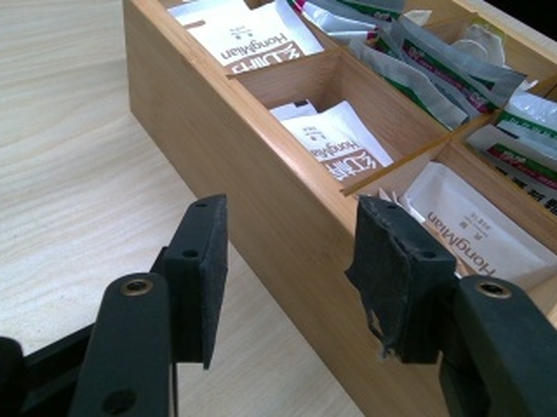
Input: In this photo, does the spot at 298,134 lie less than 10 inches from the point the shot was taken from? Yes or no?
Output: Yes
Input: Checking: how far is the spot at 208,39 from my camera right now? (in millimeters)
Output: Roughly 186 millimeters
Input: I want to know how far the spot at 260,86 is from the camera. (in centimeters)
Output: Roughly 17.2 centimeters
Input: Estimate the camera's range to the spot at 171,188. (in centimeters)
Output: Roughly 20.7 centimeters
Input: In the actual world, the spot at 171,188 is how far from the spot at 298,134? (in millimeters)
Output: Roughly 79 millimeters
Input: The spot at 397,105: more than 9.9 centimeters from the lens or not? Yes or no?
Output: Yes
